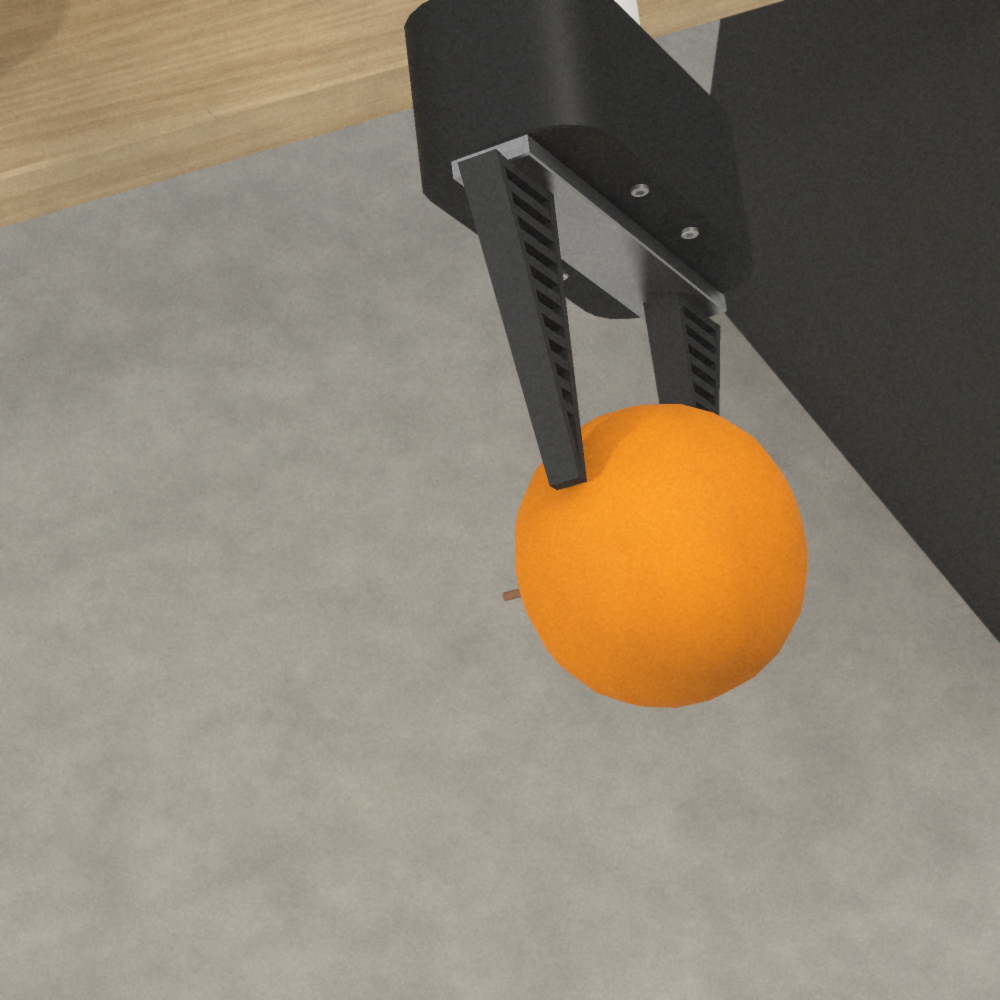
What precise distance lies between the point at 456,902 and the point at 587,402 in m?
0.536

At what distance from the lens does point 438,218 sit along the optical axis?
2.252m

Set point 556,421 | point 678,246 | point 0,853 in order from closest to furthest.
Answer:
1. point 556,421
2. point 678,246
3. point 0,853

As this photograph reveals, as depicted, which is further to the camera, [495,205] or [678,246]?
[678,246]

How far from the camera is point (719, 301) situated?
2.313 ft

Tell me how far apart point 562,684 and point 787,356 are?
1.338 ft

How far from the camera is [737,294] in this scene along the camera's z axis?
214.4 cm

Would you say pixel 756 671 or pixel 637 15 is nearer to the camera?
pixel 756 671

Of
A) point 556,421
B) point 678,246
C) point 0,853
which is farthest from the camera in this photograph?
point 0,853

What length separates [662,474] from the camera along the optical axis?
59.2 centimetres

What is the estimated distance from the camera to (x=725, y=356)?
7.022 feet

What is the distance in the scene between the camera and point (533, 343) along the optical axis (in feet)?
1.948

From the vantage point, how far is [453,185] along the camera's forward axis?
2.045 feet

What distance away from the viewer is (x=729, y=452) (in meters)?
0.602

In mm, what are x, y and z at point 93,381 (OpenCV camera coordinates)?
(-361, -105, 2084)

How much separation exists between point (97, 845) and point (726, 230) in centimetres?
119.1

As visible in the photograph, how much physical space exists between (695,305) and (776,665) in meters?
1.226

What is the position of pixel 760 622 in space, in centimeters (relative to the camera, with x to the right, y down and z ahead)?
(6.6, 3.1, 59.8)

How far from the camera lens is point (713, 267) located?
0.691m

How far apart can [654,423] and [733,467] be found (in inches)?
0.93

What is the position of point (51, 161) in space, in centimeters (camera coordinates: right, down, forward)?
(-19.7, -14.8, 102.9)

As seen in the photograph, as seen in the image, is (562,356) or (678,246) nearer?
(562,356)

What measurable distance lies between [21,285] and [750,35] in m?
0.706
